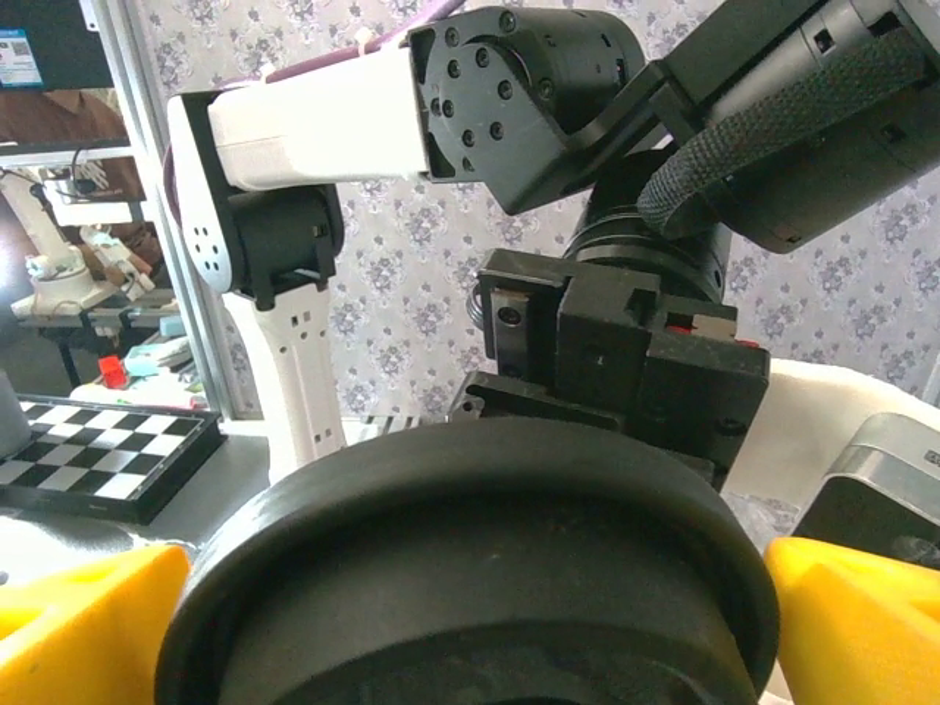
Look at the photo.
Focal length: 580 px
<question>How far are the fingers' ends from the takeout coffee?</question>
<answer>3.1 centimeters</answer>
